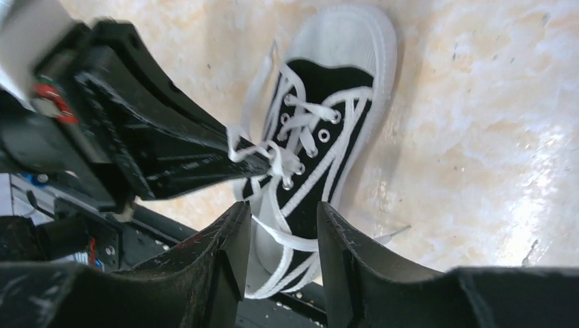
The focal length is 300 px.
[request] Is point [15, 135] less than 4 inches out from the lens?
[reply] no
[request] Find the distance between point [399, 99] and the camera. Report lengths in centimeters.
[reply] 23.5
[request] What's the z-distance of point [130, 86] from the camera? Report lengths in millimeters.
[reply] 147
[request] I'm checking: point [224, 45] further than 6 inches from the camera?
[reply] yes
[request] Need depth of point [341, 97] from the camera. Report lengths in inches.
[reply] 8.1
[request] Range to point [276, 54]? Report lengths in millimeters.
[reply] 282
